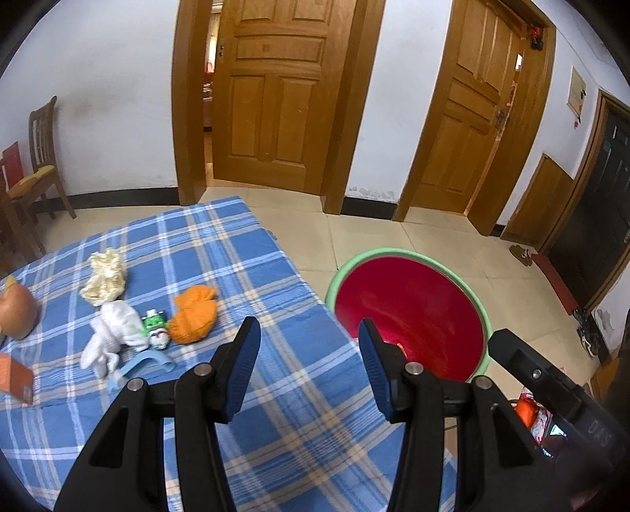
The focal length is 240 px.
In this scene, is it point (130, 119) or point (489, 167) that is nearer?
point (130, 119)

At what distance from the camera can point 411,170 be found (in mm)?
1267

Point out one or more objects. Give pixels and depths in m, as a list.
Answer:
- white wad [114,335]: 0.156 m
- worktop [244,252]: 0.306 m
- yellow wad [104,278]: 0.191 m
- orange wad [195,315]: 0.195 m

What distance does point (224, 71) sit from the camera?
3.495 feet

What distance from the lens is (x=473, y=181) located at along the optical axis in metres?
1.619

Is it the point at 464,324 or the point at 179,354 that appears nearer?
the point at 179,354

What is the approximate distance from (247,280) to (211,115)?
1.539 metres

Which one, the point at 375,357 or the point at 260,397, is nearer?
the point at 375,357

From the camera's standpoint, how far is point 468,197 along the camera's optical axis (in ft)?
5.647

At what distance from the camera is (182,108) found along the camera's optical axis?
3.006 ft

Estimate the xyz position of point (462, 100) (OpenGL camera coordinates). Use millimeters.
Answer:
(1006, 1078, -1128)

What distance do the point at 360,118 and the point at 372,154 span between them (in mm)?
222

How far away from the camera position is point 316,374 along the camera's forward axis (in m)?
0.202

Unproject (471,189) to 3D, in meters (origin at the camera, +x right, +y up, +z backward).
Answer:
(1.345, 0.601, -1.673)

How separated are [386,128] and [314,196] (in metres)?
0.672

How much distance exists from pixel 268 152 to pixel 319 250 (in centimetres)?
75.7

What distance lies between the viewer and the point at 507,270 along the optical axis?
4.453ft

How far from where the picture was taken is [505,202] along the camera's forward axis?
1.400 m
